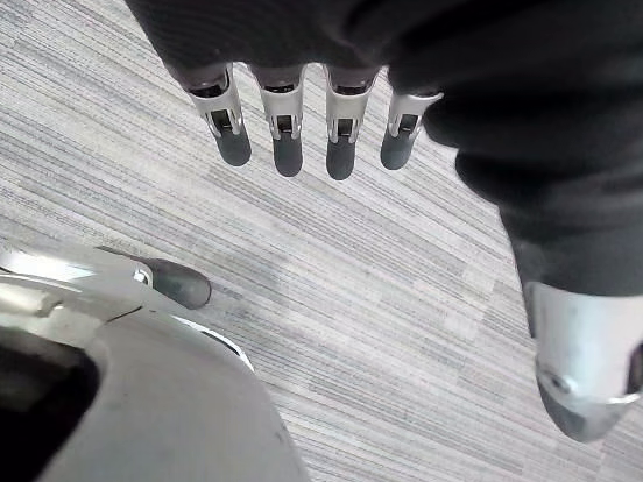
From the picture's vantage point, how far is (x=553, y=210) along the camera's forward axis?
6.2 centimetres

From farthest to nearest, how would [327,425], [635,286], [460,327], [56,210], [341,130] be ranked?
[460,327]
[327,425]
[56,210]
[341,130]
[635,286]

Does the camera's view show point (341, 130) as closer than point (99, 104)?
Yes

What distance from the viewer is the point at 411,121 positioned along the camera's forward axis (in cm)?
14.0

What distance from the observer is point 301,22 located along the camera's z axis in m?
0.07

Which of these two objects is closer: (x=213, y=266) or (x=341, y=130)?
(x=341, y=130)

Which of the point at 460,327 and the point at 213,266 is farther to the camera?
the point at 460,327

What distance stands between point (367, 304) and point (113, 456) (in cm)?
58.6

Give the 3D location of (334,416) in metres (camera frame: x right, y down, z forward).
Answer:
(0.025, 0.317, 0.625)

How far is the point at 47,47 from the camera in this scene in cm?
53.9

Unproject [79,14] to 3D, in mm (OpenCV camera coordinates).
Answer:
(-363, -340, 550)

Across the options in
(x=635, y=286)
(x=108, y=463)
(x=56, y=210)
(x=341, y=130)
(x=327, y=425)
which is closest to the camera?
(x=635, y=286)

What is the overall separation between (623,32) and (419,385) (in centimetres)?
72.2

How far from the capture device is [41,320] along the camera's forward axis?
0.15m

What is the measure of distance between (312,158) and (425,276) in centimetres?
31.2

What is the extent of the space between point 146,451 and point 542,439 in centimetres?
93.8

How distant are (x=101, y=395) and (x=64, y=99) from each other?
1.951 feet

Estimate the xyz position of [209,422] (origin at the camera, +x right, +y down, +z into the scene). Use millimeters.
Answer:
(-36, 59, 113)

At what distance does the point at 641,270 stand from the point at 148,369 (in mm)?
143

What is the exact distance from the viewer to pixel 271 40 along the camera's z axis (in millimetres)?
78

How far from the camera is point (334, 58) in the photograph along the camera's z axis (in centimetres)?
8.5

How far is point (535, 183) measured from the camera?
0.06 metres

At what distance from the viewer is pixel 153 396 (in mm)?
113
